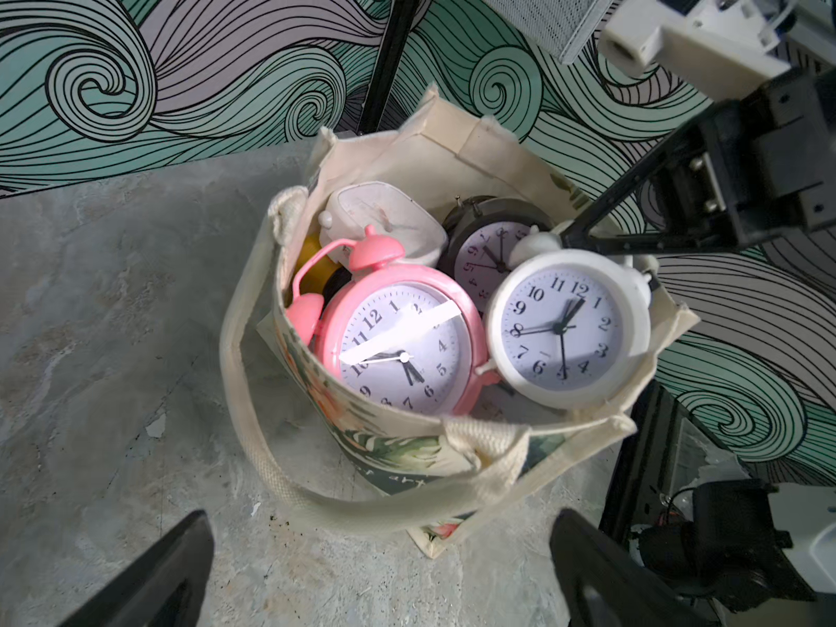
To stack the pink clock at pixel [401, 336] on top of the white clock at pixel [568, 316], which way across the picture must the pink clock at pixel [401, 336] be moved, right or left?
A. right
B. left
A.
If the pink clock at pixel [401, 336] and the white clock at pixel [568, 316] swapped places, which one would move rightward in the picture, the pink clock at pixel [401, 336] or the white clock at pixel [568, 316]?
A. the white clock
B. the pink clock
B.
